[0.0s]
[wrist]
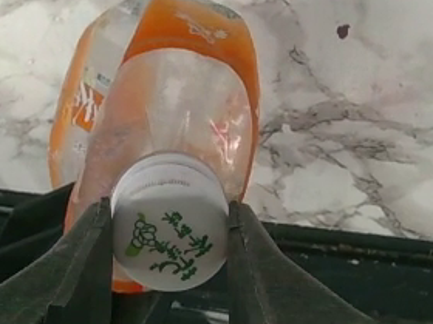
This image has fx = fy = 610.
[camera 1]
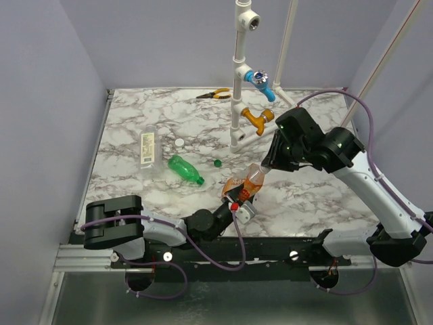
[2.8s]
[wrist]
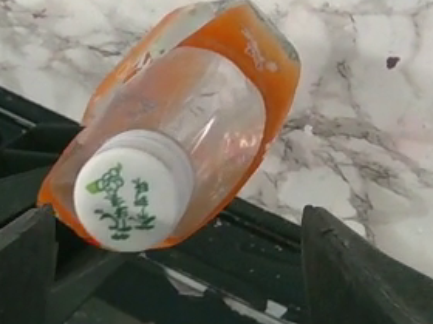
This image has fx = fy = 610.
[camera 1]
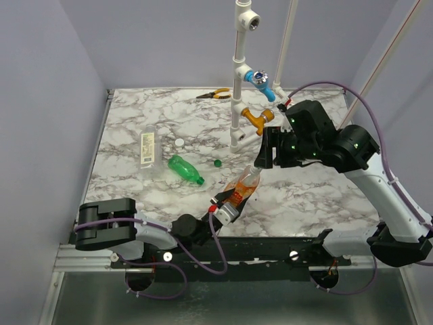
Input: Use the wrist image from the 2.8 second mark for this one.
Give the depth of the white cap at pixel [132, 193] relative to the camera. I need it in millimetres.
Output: 158 mm
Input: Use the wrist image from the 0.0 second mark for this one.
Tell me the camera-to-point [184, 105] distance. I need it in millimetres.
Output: 186 mm
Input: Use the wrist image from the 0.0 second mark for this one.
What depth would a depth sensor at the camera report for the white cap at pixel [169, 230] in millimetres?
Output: 145 mm
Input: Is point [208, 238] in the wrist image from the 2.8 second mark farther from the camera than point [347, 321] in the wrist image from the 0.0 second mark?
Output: Yep
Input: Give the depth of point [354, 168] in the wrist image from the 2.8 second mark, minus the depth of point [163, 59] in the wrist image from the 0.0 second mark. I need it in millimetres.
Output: 255 mm
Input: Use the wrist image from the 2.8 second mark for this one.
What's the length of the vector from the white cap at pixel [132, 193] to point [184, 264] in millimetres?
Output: 368 mm
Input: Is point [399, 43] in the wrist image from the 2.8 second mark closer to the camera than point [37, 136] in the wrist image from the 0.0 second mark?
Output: Yep
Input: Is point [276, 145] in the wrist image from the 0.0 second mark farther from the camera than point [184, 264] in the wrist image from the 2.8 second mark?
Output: Nope
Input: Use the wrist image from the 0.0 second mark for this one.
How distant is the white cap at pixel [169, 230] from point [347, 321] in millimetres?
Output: 73 mm
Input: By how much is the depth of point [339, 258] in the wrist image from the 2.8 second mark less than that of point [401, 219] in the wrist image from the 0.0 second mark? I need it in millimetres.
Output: 308 mm
